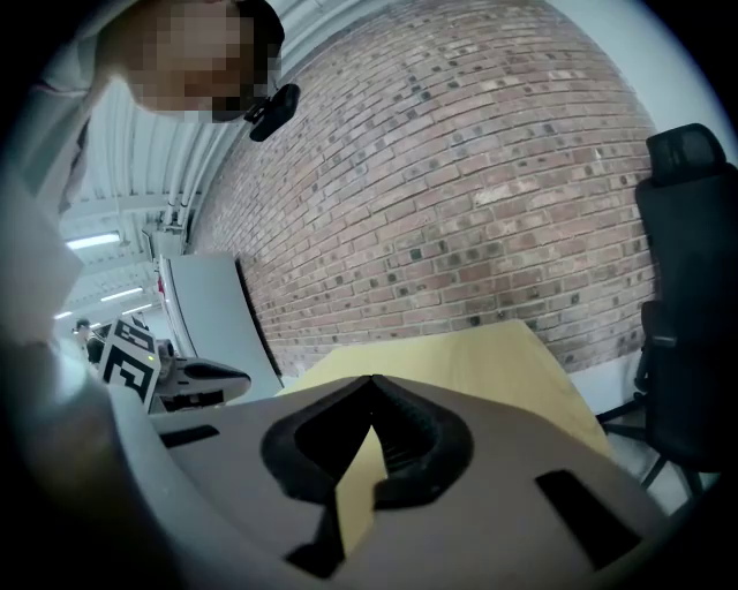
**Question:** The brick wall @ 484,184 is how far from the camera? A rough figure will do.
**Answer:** 0.46 meters

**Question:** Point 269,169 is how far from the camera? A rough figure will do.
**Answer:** 0.88 meters

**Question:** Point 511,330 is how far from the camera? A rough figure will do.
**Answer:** 0.33 meters

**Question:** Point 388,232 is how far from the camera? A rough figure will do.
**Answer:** 0.66 meters

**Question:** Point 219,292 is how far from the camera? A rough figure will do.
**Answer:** 1.04 meters

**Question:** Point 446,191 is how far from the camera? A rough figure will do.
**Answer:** 0.53 meters

